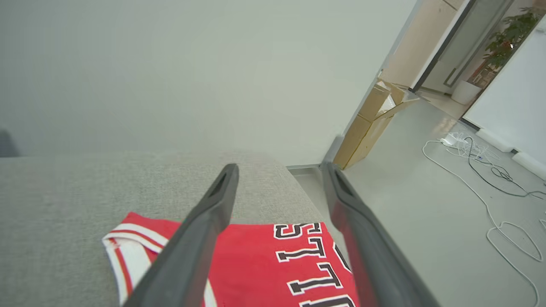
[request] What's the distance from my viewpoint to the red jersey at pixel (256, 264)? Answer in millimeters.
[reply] I'd estimate 197 millimeters.
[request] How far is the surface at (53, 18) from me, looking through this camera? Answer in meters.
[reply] 0.340 meters or so.
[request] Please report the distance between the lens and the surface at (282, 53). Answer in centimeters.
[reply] I'd estimate 53.7 centimeters.
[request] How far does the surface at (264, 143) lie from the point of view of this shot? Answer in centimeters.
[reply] Around 70.9 centimeters.
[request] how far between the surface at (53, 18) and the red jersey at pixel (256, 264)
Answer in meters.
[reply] Close to 0.521 meters.
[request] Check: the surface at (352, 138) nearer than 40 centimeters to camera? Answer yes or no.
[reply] no
